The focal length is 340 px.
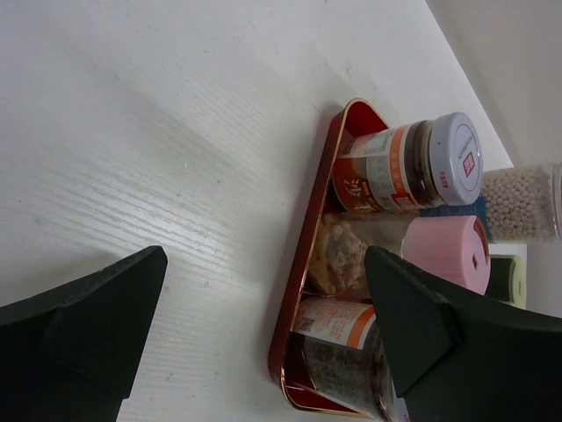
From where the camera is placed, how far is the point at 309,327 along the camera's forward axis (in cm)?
21.2

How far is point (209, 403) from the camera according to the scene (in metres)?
0.194

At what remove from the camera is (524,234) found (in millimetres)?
245

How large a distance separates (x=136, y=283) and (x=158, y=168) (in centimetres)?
7.8

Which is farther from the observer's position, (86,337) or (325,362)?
(325,362)

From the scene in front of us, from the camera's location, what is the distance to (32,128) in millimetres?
146

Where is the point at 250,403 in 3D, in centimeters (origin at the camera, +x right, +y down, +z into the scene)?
(-1.5, 11.7, 21.3)

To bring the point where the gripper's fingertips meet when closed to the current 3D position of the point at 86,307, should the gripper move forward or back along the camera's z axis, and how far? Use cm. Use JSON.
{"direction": "back", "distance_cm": 5.6}

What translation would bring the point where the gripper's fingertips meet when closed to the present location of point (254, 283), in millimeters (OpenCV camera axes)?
(-8, 27, 72)

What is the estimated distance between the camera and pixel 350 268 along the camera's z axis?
239 millimetres

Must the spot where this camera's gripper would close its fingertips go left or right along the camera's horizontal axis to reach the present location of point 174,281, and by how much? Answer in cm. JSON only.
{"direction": "left", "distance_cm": 4.9}

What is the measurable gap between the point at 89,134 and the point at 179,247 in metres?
0.072

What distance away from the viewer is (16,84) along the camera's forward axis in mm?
143

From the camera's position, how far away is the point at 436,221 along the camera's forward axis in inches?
7.69

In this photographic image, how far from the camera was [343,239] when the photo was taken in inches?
9.24

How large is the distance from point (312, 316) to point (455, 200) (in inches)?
4.65

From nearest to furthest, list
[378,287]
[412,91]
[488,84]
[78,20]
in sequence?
[378,287] < [78,20] < [412,91] < [488,84]

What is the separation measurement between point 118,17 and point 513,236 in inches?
11.60

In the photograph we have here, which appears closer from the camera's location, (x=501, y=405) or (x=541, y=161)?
(x=501, y=405)

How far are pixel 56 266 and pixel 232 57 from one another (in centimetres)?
16.1

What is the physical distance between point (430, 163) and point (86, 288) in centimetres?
19.9

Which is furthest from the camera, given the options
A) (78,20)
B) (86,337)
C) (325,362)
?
(325,362)

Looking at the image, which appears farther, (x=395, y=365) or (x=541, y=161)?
(x=541, y=161)

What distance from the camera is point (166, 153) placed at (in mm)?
187

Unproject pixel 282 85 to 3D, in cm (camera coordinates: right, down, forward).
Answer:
(0.6, -9.6, 25.2)

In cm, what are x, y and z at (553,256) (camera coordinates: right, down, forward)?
(61.2, 8.8, 74.2)

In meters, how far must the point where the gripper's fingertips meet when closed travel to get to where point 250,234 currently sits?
0.074
